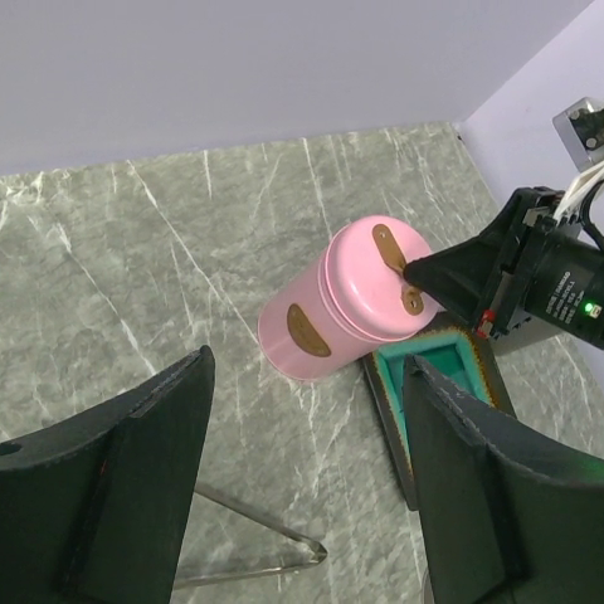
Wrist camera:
Judging by the image, how wide do you think the pink canister at (x=349, y=305) is? Answer in millimeters. A rough figure will do. Return JSON.
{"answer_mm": 96}

